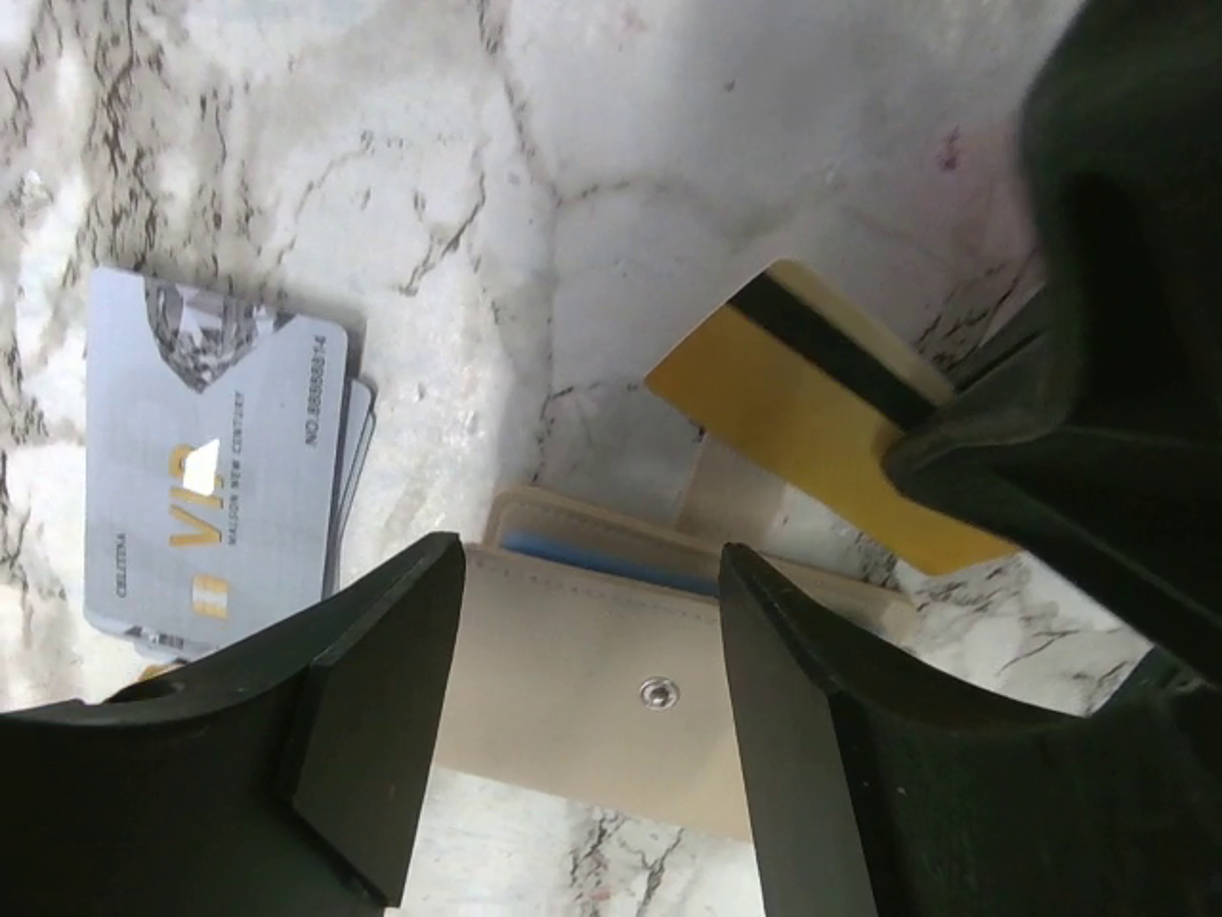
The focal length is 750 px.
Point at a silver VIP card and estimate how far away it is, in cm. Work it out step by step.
Location: (214, 392)
Edge pixels: (86, 451), (334, 471)
Apparent span = √((334 - 86)² + (471 - 451)²) = 249 px
Actual span ≈ 5.7 cm
Distance = focal length · actual span / apparent span = 750 · 5.7 / 249 = 17.2 cm
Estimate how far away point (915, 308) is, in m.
0.154
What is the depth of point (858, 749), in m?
0.063
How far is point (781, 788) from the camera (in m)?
0.092
